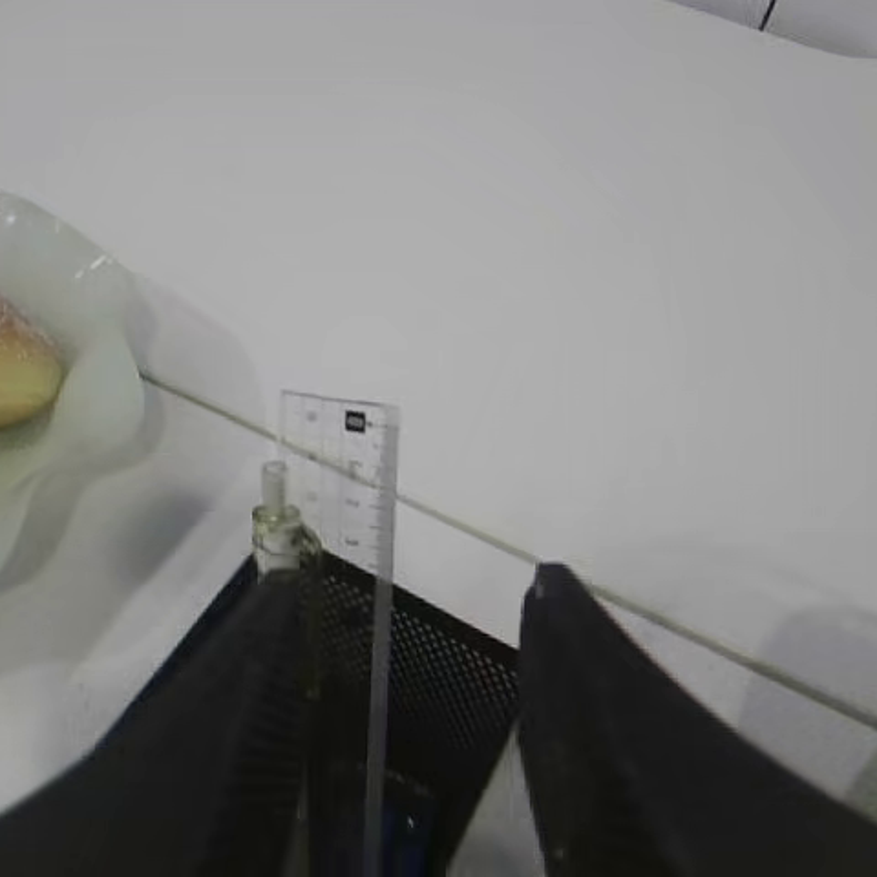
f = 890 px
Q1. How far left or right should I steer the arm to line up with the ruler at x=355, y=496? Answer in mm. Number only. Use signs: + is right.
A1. -11

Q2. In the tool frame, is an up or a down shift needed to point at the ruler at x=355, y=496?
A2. down

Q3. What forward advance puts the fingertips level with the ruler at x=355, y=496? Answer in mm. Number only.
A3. 76

